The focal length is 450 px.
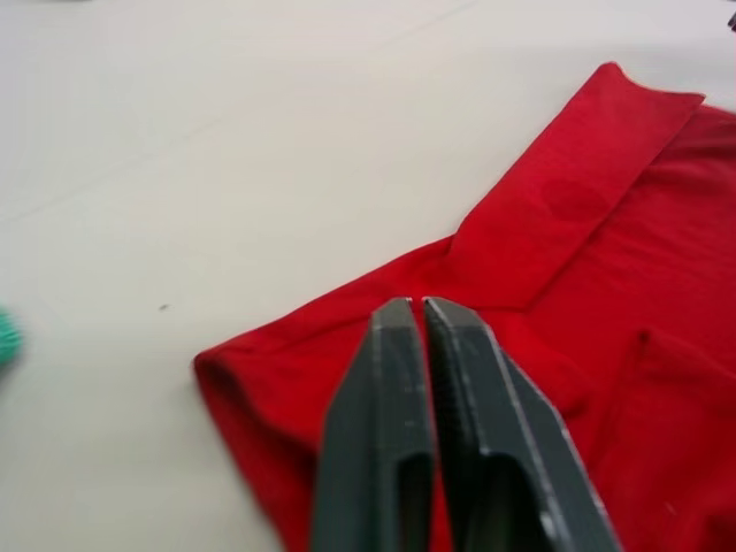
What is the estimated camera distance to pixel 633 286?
0.656 ft

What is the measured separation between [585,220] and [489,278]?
7.3 centimetres

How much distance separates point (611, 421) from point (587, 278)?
0.07 m

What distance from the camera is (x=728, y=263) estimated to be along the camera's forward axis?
0.21 metres

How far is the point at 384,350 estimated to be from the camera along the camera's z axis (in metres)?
0.07

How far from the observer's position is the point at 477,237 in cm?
21.4

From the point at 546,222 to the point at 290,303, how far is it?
13.3 centimetres

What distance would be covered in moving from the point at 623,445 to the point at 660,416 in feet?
0.06

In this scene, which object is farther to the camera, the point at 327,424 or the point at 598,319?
the point at 598,319

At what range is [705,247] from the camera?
220 millimetres

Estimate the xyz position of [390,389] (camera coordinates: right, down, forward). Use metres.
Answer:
(0.003, 0.016, 0.063)

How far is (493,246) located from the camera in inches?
8.26

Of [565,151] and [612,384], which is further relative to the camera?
[565,151]

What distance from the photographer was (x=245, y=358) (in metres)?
0.15

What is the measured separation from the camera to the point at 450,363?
6.9cm

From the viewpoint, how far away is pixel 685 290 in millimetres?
200

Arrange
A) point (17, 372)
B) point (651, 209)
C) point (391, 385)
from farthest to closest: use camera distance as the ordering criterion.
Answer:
point (651, 209)
point (17, 372)
point (391, 385)

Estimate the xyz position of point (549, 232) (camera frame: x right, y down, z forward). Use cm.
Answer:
(8.8, -2.0, 21.9)

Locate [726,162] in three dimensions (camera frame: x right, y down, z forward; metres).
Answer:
(0.213, -0.067, 0.265)

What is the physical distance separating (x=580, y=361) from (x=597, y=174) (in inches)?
5.12

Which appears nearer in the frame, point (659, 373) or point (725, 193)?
point (659, 373)

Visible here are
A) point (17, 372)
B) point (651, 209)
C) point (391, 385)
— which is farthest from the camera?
point (651, 209)

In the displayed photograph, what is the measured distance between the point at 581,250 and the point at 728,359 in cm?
7.3
